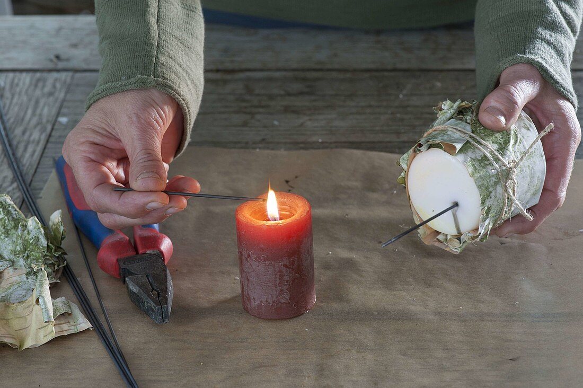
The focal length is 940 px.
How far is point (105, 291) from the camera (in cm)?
76.6
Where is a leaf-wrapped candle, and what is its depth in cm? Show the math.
Pixel: (472, 174)
Opposite edges: (413, 214), (551, 125)
Size in the image = √((551 - 413)² + (214 - 125)²) = 164 px
True size ≈ 12.6 cm
Distance = focal length × true size / size in the image = 940 × 12.6 / 164 = 72.2 cm
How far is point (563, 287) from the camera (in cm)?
74.9
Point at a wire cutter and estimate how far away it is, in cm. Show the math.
Pixel: (125, 253)
Opposite edges: (55, 162), (170, 306)
Size in the image = √((170 - 55)² + (306 - 162)²) = 184 px
True size ≈ 15.1 cm
Distance = focal length × true size / size in the image = 940 × 15.1 / 184 = 77.1 cm
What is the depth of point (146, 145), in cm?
75.1
